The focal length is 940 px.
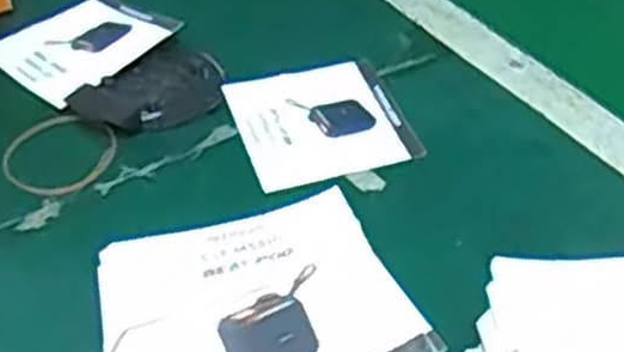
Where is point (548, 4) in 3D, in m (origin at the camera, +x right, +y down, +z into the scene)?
(0.290, -0.211, 1.133)

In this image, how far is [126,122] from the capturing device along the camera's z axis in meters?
0.574

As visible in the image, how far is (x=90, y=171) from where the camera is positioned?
54.7 centimetres

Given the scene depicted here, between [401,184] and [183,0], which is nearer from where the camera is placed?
[401,184]

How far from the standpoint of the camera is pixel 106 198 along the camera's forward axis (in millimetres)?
535

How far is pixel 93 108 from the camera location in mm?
577

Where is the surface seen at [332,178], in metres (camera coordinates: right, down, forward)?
(0.012, 0.002, 0.545)

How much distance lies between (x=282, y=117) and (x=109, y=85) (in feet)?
0.361

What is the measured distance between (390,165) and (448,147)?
0.037 m

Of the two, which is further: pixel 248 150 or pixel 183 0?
pixel 183 0

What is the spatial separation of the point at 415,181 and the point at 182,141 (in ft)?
0.466

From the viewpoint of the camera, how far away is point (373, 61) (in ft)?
2.043

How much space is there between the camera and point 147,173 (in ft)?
1.810

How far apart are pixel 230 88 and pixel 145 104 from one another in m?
0.053

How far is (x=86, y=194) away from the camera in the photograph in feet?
1.757

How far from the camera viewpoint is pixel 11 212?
1.730 feet

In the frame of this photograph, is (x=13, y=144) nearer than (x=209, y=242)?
No

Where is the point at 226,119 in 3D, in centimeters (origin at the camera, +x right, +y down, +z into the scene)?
(-5.2, -3.5, 58.3)

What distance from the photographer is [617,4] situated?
1.098 metres

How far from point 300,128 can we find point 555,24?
0.657 m

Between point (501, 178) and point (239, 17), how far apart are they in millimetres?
224

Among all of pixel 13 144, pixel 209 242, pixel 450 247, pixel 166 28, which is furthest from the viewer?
pixel 166 28

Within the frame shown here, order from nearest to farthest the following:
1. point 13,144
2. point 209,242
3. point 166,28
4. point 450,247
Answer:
point 209,242 → point 450,247 → point 13,144 → point 166,28
